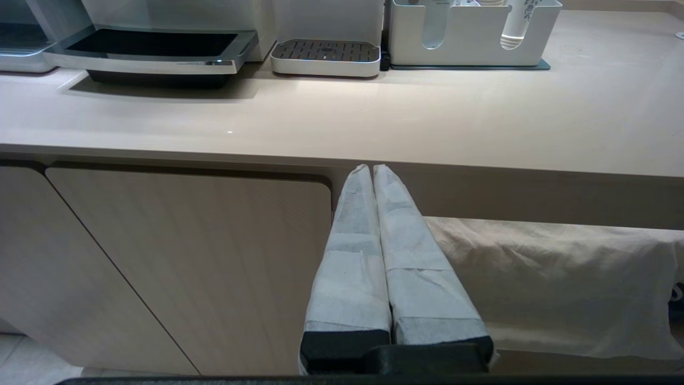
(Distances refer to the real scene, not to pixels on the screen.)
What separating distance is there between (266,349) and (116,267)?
1.325ft

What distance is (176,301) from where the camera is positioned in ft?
2.372

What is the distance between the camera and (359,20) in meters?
0.615

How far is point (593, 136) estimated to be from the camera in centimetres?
48.0

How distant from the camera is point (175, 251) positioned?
0.592m

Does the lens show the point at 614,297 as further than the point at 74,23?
Yes

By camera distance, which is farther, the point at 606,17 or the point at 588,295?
the point at 606,17

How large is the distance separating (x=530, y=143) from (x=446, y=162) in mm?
129

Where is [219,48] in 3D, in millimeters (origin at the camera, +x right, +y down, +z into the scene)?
(-192, -232, 543)

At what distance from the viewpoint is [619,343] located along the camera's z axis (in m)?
0.761

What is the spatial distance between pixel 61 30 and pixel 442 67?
2.194 ft

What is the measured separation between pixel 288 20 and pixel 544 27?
43.9 cm

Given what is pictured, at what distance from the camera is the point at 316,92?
22.08 inches

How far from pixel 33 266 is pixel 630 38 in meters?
1.316

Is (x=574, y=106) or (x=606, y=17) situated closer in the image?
(x=574, y=106)

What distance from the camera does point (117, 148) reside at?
0.448 metres

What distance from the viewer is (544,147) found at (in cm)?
45.9

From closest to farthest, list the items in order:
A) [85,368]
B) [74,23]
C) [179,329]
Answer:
[74,23] → [179,329] → [85,368]

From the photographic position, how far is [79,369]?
1.107m

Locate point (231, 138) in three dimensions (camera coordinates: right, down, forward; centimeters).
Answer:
(-14.7, -7.8, 46.4)

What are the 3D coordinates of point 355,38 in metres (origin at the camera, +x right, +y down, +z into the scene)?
(0.023, -0.291, 0.641)

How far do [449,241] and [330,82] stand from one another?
0.417 metres

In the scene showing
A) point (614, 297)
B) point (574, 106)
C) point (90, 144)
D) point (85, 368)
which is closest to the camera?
point (90, 144)
